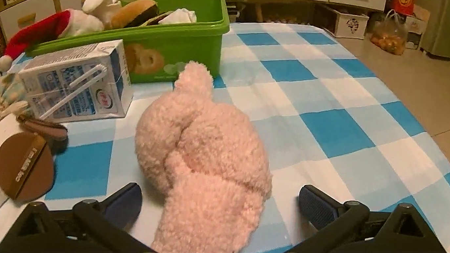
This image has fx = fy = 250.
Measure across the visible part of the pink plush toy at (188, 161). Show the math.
Physical span ≈ 6.7 cm
Endpoints: (141, 169), (264, 149)
Span in pixels = sqrt((264 - 141)^2 + (169 - 149)^2) = 125 px
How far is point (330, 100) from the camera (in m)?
0.234
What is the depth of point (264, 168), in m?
0.124
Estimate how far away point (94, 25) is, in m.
0.253
